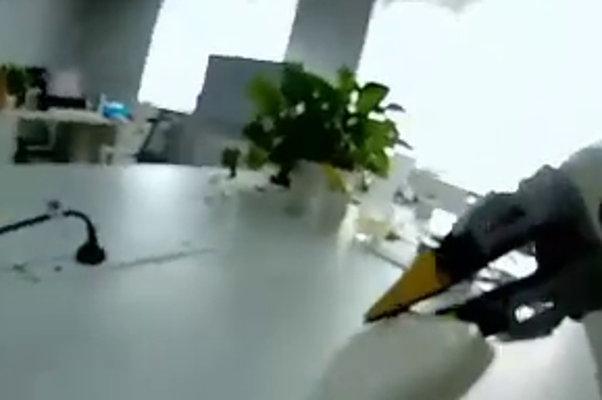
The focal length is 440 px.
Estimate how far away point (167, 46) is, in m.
3.538
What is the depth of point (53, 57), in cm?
396.7
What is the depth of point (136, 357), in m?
0.331
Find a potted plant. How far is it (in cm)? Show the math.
Position in the image: (325, 136)
Edge pixels: (244, 132), (393, 149)
Span in pixels = sqrt((393 - 244)^2 + (149 - 132)^2) = 150 px
Actual span ≈ 35.8 cm
Distance = focal length * actual span / span in pixels = 440 * 35.8 / 150 = 105.0 cm
